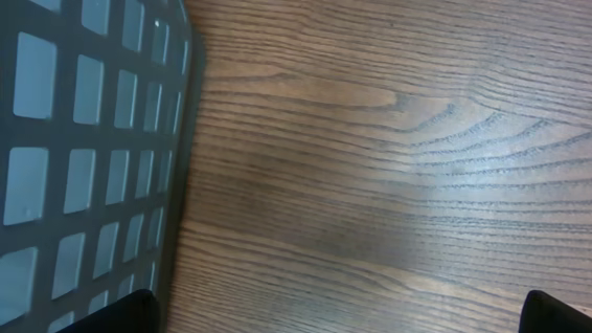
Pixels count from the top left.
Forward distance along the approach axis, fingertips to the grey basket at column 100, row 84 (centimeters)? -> 7.6cm
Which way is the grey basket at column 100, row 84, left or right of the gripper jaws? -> left
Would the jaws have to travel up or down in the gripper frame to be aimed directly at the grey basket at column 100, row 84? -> up
